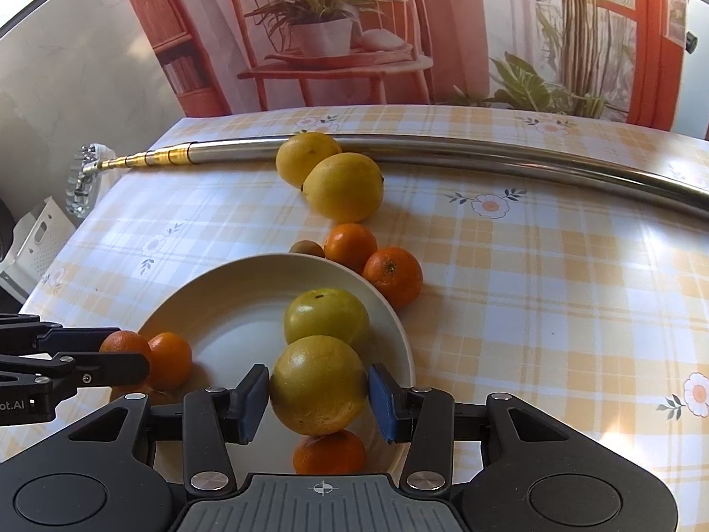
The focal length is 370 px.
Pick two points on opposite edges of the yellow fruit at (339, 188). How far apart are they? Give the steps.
True size ≈ 6.3 cm
Edges: (302, 188), (382, 188)
Size in the image = 382 − 302 = 80 px
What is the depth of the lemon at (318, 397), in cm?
14.4
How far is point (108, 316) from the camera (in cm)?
30.9
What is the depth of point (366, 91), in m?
0.704
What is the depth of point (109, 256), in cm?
37.1
